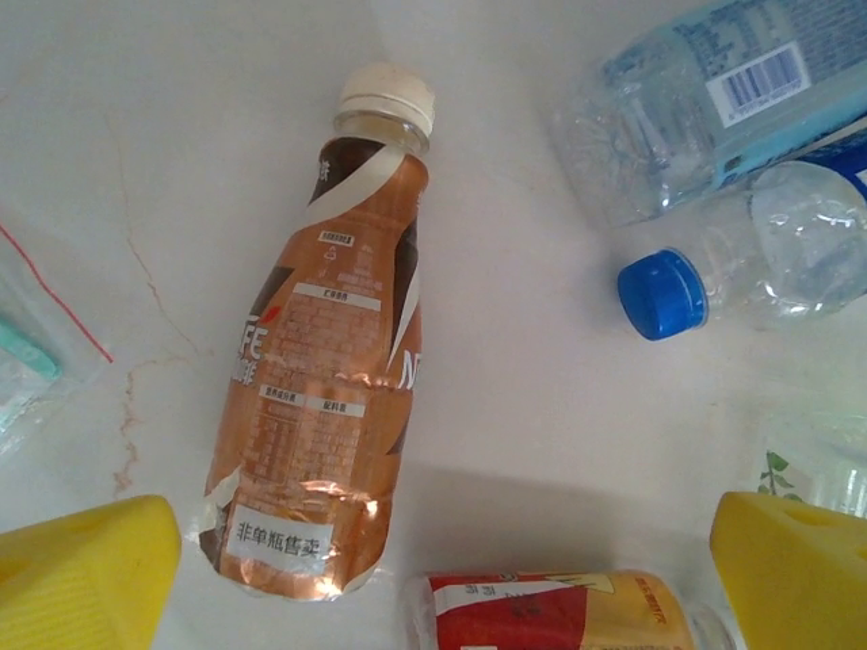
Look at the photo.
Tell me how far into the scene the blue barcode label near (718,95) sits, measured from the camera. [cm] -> 15.8 cm
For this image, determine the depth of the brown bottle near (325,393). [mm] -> 147 mm
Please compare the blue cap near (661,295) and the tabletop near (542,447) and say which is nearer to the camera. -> The blue cap
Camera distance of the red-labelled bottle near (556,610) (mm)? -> 174 mm
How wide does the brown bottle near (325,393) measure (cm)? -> 5.2 cm
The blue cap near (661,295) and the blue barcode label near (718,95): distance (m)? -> 0.064 m
